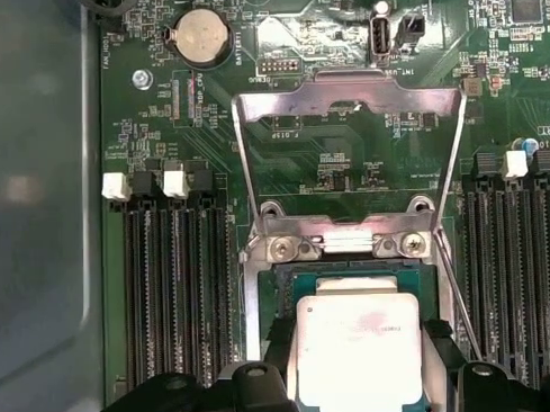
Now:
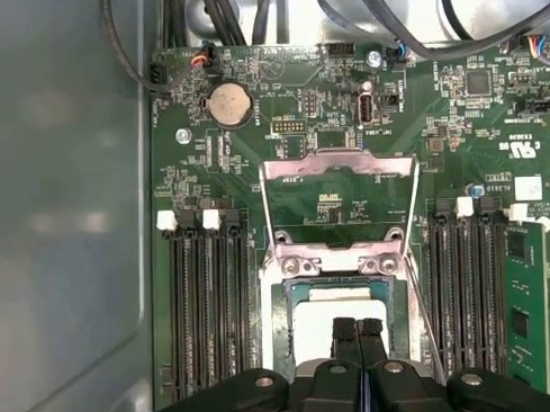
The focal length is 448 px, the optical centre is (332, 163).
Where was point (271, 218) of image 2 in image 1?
[254, 181]
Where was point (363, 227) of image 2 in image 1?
[378, 197]
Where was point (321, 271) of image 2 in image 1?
[323, 254]
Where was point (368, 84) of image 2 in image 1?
[383, 6]
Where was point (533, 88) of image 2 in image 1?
out of view
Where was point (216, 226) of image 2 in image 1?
[181, 193]
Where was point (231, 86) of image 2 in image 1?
[202, 12]
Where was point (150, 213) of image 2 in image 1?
[99, 180]
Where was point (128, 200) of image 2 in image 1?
[64, 160]
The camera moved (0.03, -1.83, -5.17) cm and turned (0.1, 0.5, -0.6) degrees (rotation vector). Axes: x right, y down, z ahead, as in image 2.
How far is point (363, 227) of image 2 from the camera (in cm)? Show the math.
Match in image 1: (378, 197)
Lens distortion: small
Corrected for the turn = (378, 197) rotated by (-0.1, -0.5, 0.6) degrees = (374, 198)
Disparity in y = 198 - 227 = -29 px
Pixels from centre = 198 - 163 = 35 px
Depth = (focal length * move down - pixels from centre * move ahead) / disparity = (448 * (-1.83) - 35 * (-5.17)) / (-29) = (-819.84 - (-180.95)) / (-29) = -638.89 / (-29) = 22.0 cm
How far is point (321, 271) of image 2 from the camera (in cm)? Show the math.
Match in image 1: (323, 254)
Lens distortion: small
Corrected for the turn = (323, 254) rotated by (-0.1, -0.5, 0.6) degrees = (318, 255)
Disparity in y = 255 - 271 = -16 px
Pixels from centre = 255 - 163 = 92 px
Depth = (focal length * move down - pixels from centre * move ahead) / disparity = (448 * (-1.83) - 92 * (-5.17)) / (-16) = (-819.84 - (-475.64)) / (-16) = -344.2 / (-16) = 21.5 cm
